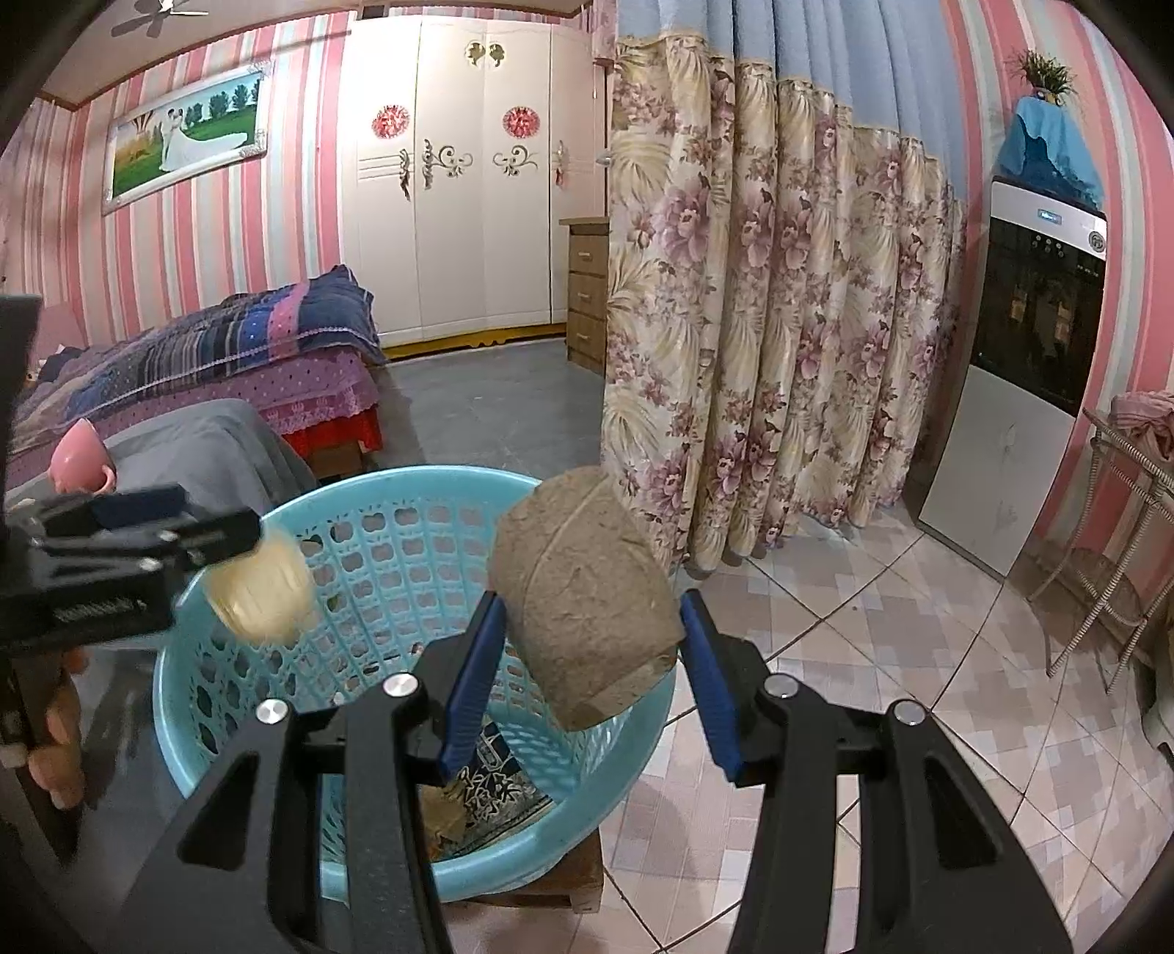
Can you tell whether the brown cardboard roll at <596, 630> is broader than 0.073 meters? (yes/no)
no
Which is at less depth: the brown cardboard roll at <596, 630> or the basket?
the brown cardboard roll
